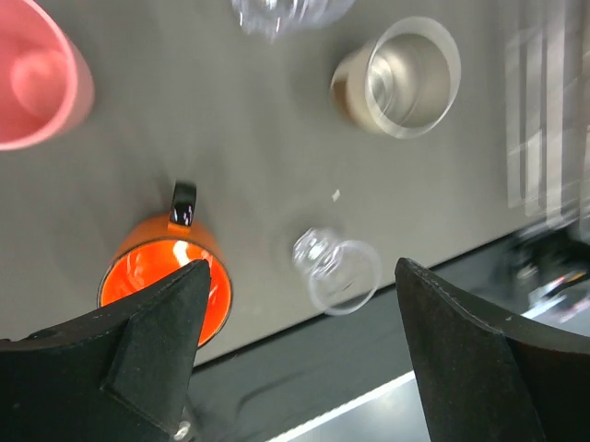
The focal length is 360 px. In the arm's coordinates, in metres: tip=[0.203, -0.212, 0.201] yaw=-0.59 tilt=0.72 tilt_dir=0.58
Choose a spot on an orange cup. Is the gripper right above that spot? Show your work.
Orange cup: at (164, 241)
Spot straight below the gripper: (237, 199)
Offset right in the image ≈ -0.060 m
Offset up in the image ≈ -0.011 m
Image right, in the arm's axes = (cos(yaw), sin(yaw)) = (cos(-0.59), sin(-0.59)) = (0.831, -0.556)
Image up, in the arm's axes = (-sin(yaw), cos(yaw)) = (0.556, 0.831)
Move = offset right × image right + offset up × image up = -0.060 × (0.831, -0.556) + (-0.011) × (0.556, 0.831) = (-0.056, 0.024) m
Goal = tip + move = (0.203, -0.212) + (-0.056, 0.024) = (0.147, -0.188) m
Length of the move = √((-0.056)² + 0.024²) = 0.061 m
Lined up (within 0.02 m)? 0.061 ≥ 0.02, so no
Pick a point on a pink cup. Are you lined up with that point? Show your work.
Pink cup: at (46, 78)
Spot straight below the gripper: (237, 199)
Offset right in the image ≈ -0.135 m
Offset up in the image ≈ 0.097 m
Image right, in the arm's axes = (cos(yaw), sin(yaw)) = (cos(-0.59), sin(-0.59)) = (0.831, -0.556)
Image up, in the arm's axes = (-sin(yaw), cos(yaw)) = (0.556, 0.831)
Move = offset right × image right + offset up × image up = -0.135 × (0.831, -0.556) + 0.097 × (0.556, 0.831) = (-0.058, 0.156) m
Goal = tip + move = (0.203, -0.212) + (-0.058, 0.156) = (0.145, -0.056) m
Length of the move = √((-0.058)² + 0.156²) = 0.166 m
Lined up (within 0.02 m)? 0.166 ≥ 0.02, so no
